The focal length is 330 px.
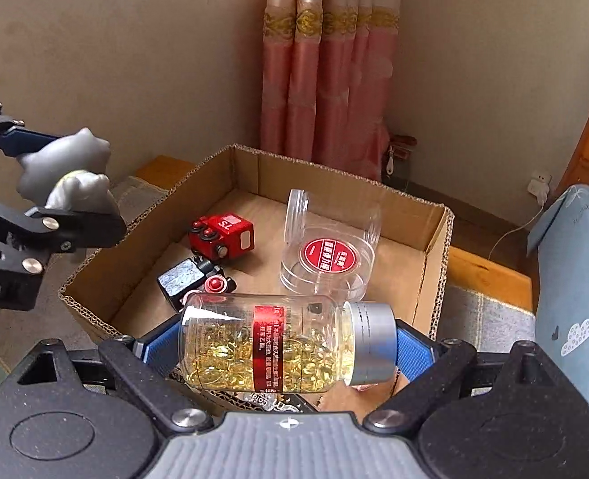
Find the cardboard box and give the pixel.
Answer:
(435, 249)

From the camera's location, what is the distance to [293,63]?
0.565 meters

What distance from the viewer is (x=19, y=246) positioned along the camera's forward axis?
9.2cm

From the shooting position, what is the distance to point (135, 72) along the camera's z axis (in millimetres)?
386

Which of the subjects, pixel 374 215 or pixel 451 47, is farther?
pixel 451 47

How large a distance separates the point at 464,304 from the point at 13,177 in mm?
515

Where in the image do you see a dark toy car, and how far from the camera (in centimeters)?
[194, 279], 26.0 centimeters

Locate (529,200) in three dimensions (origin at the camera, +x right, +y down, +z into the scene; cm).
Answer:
(95.1, -15.9, 110.6)

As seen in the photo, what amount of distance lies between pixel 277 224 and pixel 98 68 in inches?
12.00

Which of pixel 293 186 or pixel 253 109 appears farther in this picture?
pixel 253 109

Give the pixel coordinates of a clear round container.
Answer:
(329, 259)

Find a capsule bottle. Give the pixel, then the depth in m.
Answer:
(268, 342), 0.113 m

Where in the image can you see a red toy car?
[222,236]

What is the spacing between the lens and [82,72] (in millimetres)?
310

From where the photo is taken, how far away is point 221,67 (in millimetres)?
548

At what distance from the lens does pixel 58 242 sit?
11.0 cm

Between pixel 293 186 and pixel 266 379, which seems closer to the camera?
pixel 266 379

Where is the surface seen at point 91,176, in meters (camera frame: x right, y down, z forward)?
(-0.092, -0.029, 0.130)

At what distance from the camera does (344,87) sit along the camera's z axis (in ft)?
2.259

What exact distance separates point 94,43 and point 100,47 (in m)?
0.012

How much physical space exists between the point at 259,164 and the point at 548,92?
1.118 metres

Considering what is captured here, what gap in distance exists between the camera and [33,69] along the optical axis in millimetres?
244
